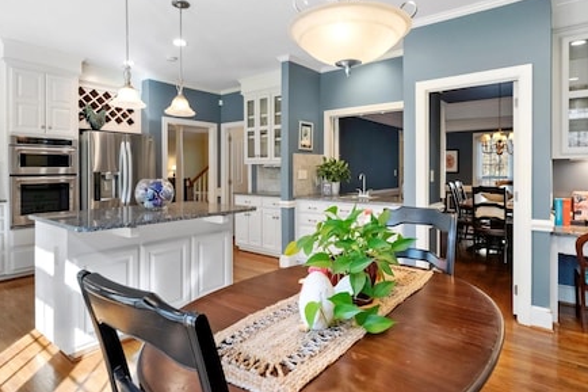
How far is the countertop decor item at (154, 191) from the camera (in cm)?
299.0
